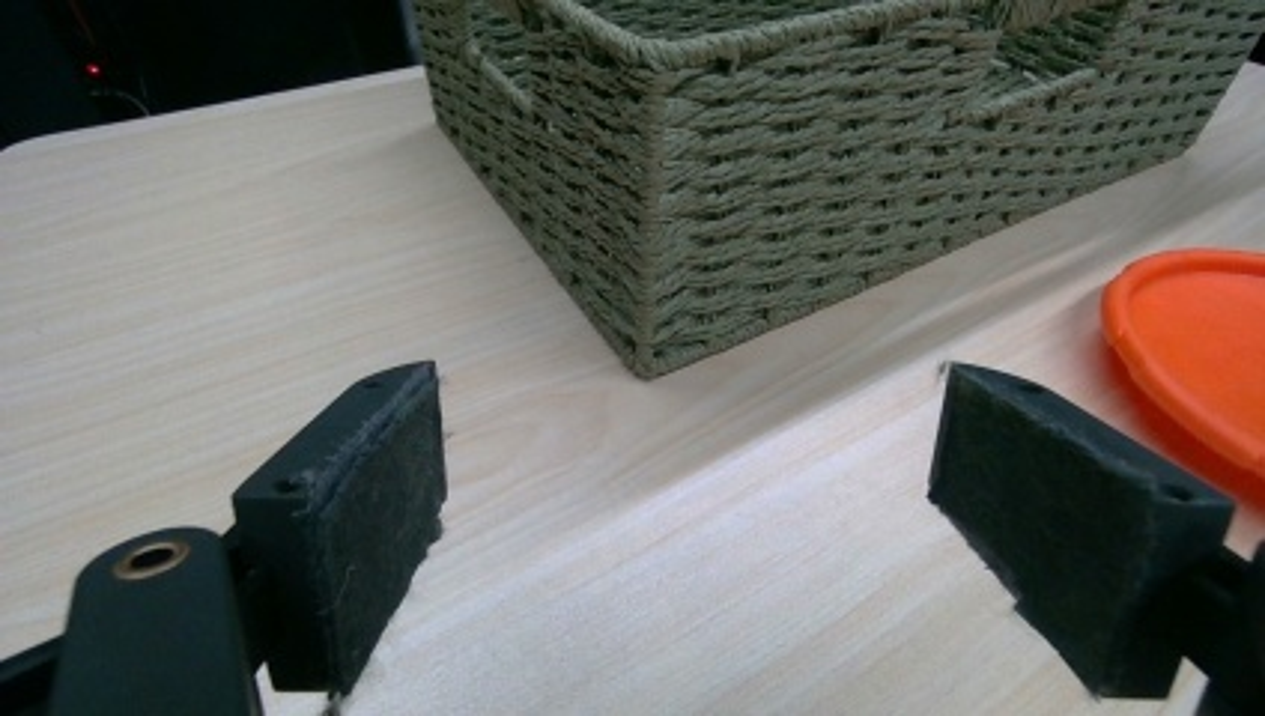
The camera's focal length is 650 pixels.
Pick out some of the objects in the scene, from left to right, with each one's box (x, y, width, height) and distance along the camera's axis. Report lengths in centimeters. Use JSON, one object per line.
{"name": "green woven basket", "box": [418, 0, 847, 376], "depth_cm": 20.4}
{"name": "orange plastic plate", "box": [1101, 251, 164, 229], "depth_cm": 26.3}

